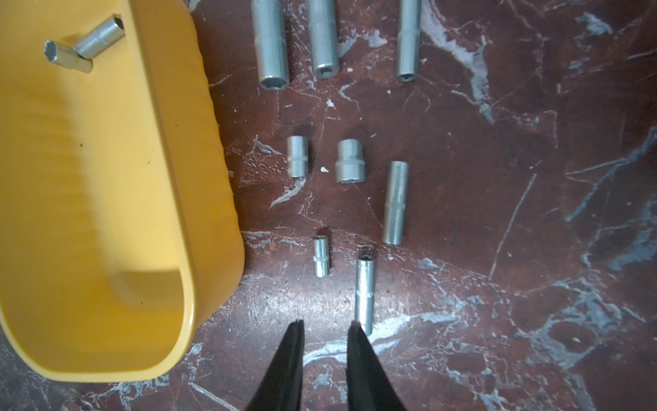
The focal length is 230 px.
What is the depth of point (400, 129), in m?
0.143
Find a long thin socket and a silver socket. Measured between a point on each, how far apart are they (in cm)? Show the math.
Long thin socket: at (322, 27), depth ≈ 13.4 cm
Silver socket: at (350, 164), depth ≈ 13.6 cm
Gap across the image ≈ 7.6 cm
Depth gap = 13.6 - 13.4 = 0.2 cm
Total distance = √(gap across the image² + depth gap²) = √(7.6² + 0.2²) = 7.6 cm
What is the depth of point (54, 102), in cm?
19.8
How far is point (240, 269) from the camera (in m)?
0.163
